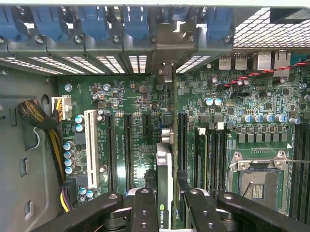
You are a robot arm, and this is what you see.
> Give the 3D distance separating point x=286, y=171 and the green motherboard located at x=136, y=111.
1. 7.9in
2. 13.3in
1
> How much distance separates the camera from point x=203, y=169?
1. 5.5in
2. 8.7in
2
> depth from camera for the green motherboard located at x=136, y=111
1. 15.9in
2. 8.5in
2
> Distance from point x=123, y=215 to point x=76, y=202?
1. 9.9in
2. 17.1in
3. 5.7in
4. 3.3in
3
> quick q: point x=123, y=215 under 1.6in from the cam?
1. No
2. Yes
1
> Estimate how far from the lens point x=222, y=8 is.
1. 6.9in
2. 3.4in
2
